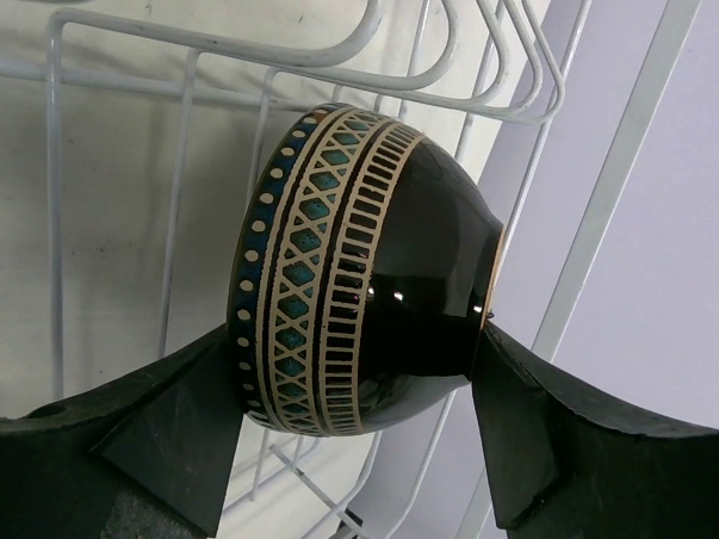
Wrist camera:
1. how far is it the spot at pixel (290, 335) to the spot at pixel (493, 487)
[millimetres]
63
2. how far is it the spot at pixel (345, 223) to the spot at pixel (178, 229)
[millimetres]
81
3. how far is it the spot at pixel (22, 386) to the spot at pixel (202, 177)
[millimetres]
83
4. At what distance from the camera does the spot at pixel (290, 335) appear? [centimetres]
10.9
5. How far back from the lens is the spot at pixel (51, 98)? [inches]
4.7
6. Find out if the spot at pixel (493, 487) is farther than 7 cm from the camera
Yes.
